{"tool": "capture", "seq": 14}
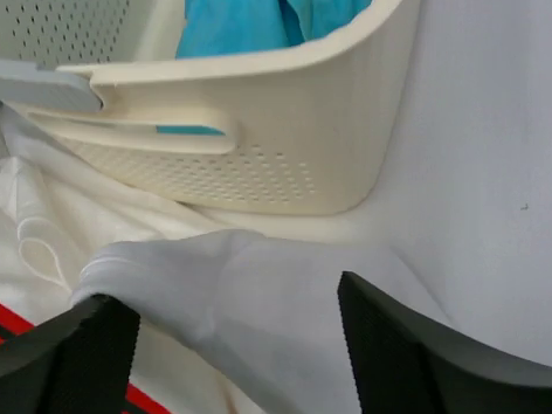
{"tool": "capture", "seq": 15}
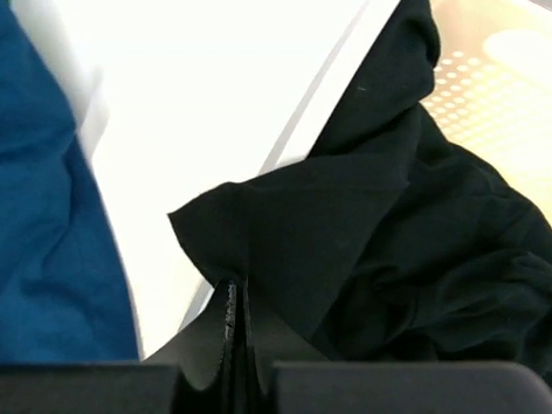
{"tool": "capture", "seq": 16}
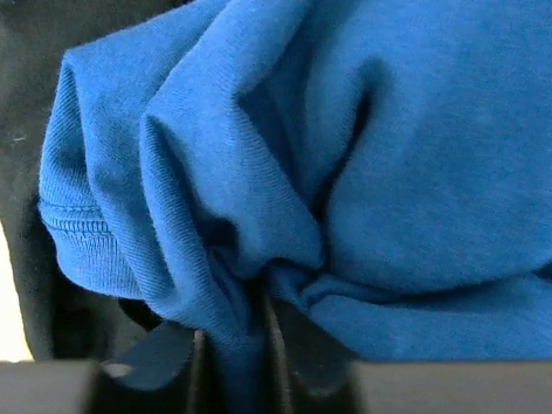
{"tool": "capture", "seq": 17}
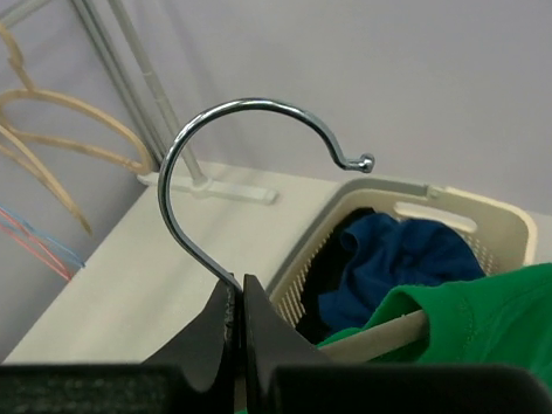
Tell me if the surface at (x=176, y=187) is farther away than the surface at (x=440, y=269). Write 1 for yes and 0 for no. 1
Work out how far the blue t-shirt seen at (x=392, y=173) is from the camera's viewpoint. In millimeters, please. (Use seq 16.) 110
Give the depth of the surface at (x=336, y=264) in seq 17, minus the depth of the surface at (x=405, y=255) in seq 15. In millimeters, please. 434
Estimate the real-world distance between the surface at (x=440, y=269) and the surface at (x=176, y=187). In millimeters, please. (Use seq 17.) 661
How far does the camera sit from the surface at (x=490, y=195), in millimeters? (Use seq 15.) 215
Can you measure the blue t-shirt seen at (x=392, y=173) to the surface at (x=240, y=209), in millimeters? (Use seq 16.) 38
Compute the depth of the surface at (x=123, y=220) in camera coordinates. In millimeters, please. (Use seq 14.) 326
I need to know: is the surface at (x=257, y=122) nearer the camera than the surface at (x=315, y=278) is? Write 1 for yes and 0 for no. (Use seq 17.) 0
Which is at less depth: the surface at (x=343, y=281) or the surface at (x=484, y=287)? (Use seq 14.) surface at (x=343, y=281)
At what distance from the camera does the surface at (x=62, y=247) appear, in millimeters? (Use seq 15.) 309
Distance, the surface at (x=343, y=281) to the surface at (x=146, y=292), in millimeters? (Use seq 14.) 63
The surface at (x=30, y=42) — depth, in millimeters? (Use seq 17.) 821
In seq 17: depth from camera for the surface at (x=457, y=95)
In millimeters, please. 703
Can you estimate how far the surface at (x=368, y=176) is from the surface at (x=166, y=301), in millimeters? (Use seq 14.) 197
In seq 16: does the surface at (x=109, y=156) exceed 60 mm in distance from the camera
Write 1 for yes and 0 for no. 1
